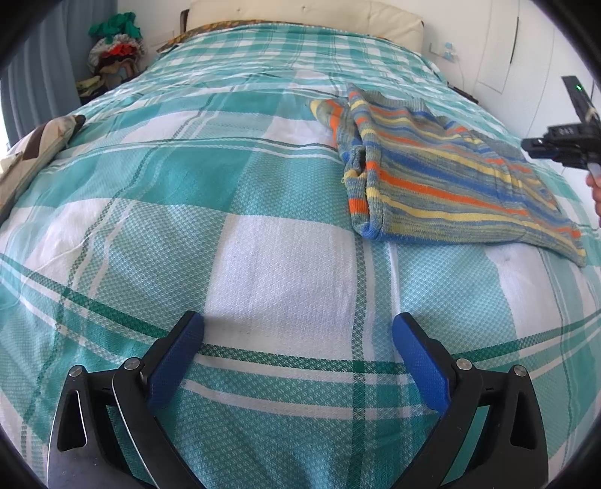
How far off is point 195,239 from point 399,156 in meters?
0.160

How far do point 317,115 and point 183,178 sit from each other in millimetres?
161

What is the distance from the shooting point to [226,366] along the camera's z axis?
0.078 meters

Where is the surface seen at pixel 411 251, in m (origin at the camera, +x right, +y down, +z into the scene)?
(0.062, 0.001, 0.115)

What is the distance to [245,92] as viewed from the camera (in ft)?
0.879

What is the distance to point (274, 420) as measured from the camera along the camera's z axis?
2.65 inches

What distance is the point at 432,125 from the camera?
0.232 meters

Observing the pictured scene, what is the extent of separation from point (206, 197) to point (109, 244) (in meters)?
0.068

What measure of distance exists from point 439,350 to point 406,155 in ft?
0.508

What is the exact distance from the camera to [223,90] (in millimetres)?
305

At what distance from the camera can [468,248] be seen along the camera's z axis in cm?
11.6

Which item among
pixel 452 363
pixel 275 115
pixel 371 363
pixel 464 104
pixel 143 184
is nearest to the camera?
pixel 452 363

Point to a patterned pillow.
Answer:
(34, 151)

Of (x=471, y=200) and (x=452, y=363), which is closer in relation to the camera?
(x=452, y=363)

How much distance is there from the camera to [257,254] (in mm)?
110

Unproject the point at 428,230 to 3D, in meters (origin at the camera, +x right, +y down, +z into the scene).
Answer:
(0.078, -0.011, 0.122)

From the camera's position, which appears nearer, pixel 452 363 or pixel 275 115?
pixel 452 363

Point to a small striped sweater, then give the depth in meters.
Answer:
(432, 181), 0.158 meters

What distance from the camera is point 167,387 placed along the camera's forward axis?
0.199ft
